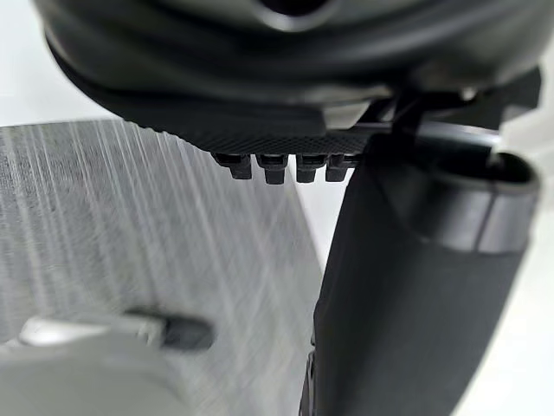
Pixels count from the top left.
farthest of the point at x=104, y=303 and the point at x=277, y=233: the point at x=277, y=233
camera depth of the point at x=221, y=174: 26.2 inches
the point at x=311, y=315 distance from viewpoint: 27.2 inches
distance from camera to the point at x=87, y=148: 21.6 inches
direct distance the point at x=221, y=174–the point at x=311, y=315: 17.4 inches
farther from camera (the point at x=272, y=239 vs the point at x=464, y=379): the point at x=272, y=239
